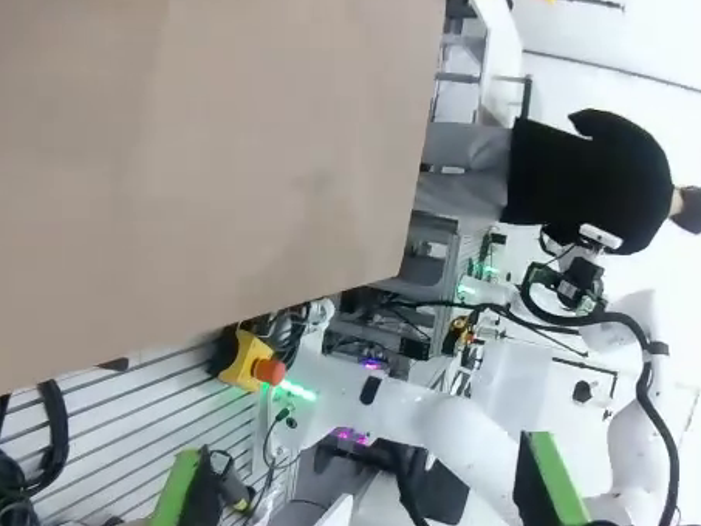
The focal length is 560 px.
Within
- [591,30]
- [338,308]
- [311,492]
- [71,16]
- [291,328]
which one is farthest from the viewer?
[591,30]

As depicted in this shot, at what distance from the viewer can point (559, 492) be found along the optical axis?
0.354ft

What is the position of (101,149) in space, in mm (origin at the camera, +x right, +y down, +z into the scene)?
(-177, -84, 370)

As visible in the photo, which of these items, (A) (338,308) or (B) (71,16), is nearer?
(B) (71,16)

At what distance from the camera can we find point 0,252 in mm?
306

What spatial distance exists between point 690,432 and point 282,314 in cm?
432.9

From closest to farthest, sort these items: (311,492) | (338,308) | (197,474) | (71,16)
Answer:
(197,474), (71,16), (338,308), (311,492)

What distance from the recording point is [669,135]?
12.245 feet

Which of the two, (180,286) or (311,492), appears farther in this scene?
(311,492)

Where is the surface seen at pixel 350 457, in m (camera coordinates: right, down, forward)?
(0.004, 1.298, 3.605)

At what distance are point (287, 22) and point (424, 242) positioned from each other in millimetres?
2569

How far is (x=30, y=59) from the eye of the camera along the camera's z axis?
0.293 meters

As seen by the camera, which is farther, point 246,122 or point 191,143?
point 246,122

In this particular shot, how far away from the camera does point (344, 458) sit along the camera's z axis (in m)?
3.588

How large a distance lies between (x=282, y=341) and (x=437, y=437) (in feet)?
1.038

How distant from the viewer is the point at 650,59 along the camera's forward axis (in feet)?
12.147

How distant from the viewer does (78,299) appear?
0.377m

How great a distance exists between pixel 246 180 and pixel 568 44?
4167 mm

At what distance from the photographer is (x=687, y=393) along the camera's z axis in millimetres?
3883

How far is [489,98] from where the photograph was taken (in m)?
2.564

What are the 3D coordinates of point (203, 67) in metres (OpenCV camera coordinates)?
(-0.125, -0.170, 0.454)

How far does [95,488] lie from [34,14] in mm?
557

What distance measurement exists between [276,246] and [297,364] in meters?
0.421
